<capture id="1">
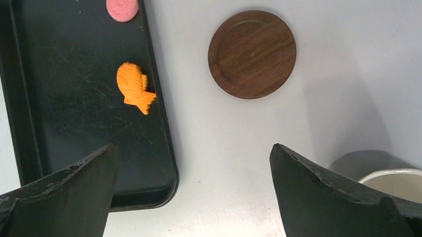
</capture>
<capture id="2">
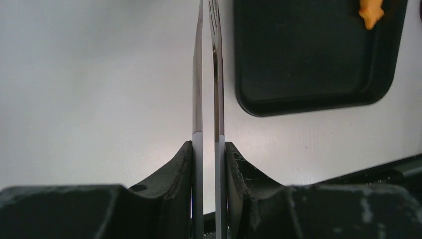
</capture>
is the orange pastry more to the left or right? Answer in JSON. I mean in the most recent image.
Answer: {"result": "right"}
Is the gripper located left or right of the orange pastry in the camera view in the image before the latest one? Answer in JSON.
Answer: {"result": "right"}
